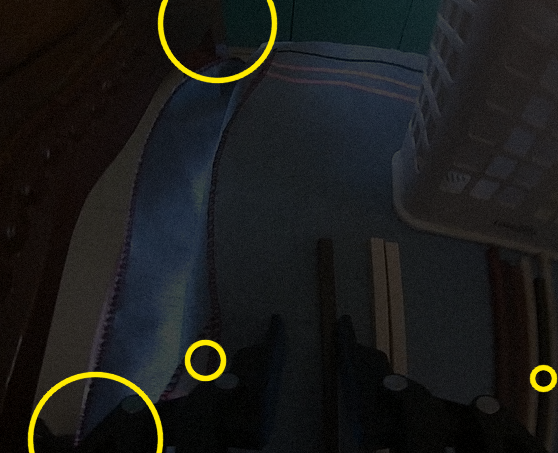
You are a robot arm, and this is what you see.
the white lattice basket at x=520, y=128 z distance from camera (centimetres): 8.5
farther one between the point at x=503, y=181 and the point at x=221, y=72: point at x=221, y=72
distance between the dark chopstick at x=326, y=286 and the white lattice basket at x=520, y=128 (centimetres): 10.4
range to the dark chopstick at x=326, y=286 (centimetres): 12.3
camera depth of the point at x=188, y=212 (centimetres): 15.2
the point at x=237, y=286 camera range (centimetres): 11.8
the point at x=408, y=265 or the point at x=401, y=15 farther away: point at x=401, y=15
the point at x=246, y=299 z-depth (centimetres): 11.5
